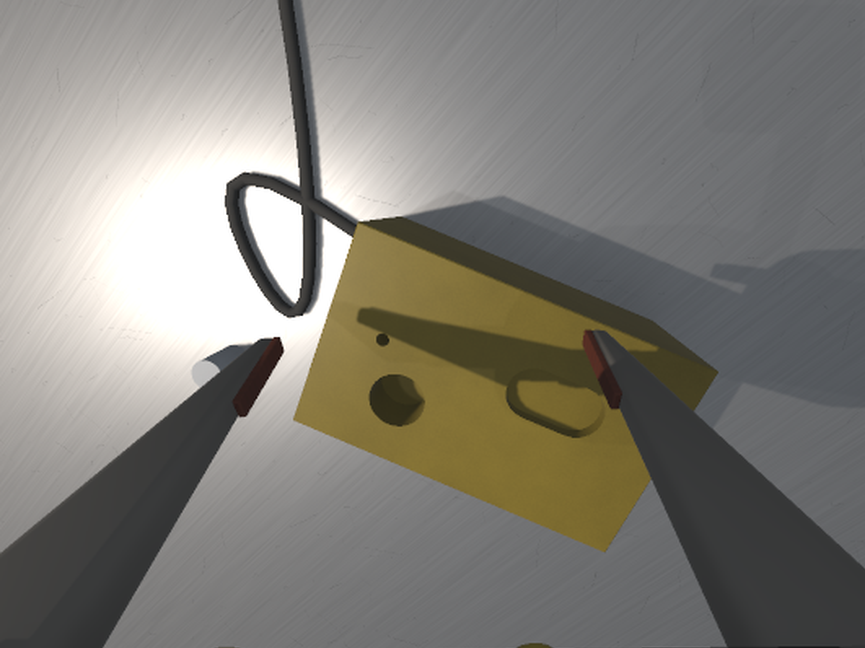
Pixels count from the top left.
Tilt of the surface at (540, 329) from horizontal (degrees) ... 0
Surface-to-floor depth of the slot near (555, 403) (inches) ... 0.2
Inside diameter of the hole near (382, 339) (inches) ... 0.2
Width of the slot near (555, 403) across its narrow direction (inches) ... 0.8
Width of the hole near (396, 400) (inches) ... 0.9
